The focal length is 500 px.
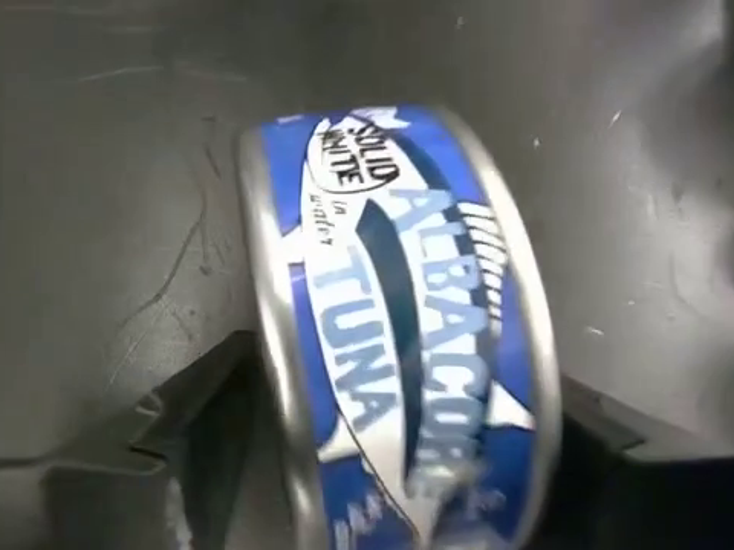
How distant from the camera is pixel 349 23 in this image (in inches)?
6.31

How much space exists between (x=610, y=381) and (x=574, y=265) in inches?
1.44

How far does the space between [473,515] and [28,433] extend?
0.373ft

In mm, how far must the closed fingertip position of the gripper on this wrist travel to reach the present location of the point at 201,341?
51

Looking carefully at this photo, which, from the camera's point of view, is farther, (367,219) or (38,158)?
(38,158)

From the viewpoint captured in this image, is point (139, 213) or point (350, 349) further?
point (139, 213)

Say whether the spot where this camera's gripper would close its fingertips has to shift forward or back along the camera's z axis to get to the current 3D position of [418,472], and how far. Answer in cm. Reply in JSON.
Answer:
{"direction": "back", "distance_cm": 4.8}

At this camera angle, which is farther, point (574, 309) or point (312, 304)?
point (574, 309)

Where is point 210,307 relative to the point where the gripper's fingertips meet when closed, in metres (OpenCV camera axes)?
(-0.044, -0.009, 0.025)

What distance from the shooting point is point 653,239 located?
0.554ft

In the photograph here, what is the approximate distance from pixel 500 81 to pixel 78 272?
0.471 feet

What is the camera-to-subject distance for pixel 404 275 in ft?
0.206

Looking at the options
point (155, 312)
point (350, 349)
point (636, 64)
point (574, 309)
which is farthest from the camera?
point (636, 64)

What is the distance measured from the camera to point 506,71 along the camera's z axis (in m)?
0.169

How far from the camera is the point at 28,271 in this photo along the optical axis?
0.126 m

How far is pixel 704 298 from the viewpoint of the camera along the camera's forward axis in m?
0.169

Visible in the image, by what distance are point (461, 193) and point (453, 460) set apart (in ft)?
0.112

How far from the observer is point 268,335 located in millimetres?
62

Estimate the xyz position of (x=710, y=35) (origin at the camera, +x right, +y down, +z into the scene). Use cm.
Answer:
(12.4, -8.7, 19.1)

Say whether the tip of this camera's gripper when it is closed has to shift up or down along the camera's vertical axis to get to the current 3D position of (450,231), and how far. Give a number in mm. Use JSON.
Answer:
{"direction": "up", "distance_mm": 23}

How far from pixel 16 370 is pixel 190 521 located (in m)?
0.089

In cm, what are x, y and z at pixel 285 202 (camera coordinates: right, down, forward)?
(-1.1, -1.0, 6.6)

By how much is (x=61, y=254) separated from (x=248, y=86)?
7.3cm

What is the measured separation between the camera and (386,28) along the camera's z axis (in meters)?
0.163

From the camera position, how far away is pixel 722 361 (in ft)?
0.544

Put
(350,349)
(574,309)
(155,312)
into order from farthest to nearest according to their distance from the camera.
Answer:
(574,309)
(155,312)
(350,349)

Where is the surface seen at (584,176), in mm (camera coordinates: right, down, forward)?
(70, -32, 168)
